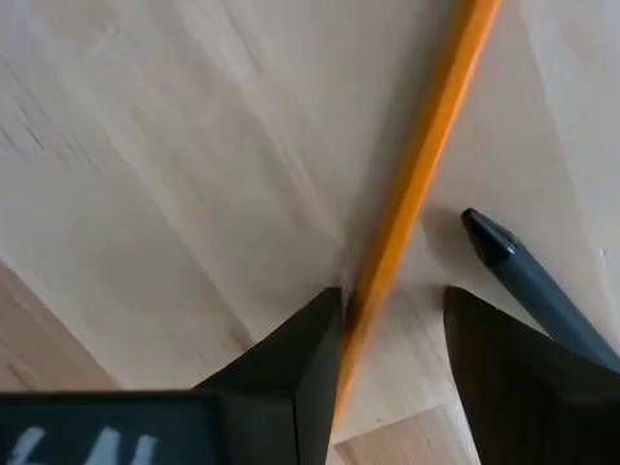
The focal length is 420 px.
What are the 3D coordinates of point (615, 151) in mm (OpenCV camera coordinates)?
(65, -17, 83)

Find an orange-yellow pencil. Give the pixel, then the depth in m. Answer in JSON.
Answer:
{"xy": [419, 168], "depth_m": 0.088}

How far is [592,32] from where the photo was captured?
0.075 m

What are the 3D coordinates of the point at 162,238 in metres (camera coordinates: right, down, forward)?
(-0.034, 0.001, 0.102)

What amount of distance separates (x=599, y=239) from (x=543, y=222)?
1.5cm

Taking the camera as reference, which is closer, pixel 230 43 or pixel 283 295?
pixel 230 43

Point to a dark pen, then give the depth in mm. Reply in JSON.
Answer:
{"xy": [526, 286], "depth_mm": 92}

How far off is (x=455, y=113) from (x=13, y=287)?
113 mm

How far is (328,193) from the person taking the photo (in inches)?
3.67

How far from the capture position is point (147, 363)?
11.7 cm

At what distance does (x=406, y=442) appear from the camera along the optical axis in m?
0.121

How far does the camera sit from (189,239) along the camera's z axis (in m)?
0.101

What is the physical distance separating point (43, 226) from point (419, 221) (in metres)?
0.087

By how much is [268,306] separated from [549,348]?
65 mm

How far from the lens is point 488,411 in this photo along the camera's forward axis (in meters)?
0.076

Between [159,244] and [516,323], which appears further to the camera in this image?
[159,244]

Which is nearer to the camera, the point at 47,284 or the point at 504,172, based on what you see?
the point at 504,172

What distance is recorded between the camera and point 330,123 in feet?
0.286

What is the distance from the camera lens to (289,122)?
8.8 cm
